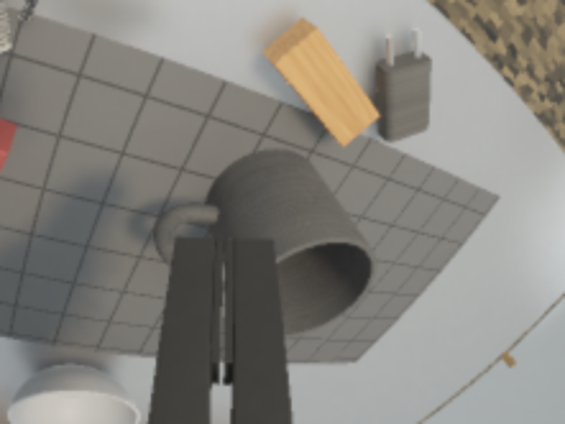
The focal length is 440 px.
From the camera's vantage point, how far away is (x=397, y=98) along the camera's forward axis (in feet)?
0.78

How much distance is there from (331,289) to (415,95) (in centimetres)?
12.1

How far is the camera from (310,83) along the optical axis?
0.21 metres

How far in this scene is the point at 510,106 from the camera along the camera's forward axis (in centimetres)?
30.3

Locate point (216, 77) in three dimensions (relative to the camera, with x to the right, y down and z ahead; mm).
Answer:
(-32, -66, 208)

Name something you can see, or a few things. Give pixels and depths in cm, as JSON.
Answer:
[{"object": "bowl", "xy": [72, 409], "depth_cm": 33.9}, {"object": "plug", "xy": [402, 90], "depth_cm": 23.6}, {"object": "mug", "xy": [295, 220], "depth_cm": 20.3}, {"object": "block", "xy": [320, 80], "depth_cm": 20.8}]

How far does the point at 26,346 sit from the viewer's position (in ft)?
0.95

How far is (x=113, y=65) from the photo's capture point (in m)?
0.18

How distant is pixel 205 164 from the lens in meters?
0.24

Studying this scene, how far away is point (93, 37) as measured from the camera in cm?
17.3

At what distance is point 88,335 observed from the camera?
29.8 cm

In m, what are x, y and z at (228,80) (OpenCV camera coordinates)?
(-0.026, -0.066, 0.214)
